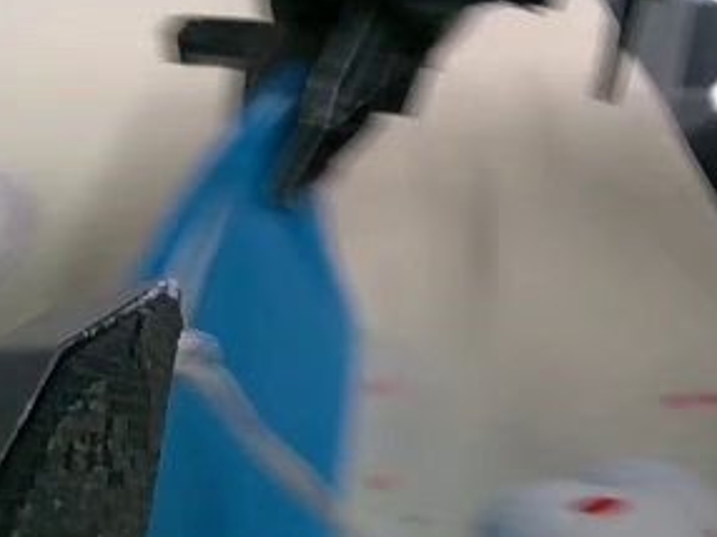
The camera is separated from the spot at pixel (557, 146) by 397 millimetres.
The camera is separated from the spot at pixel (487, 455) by 247 millimetres.
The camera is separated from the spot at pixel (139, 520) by 89 millimetres.
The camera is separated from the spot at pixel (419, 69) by 291 millimetres.
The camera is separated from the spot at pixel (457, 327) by 297 millimetres.
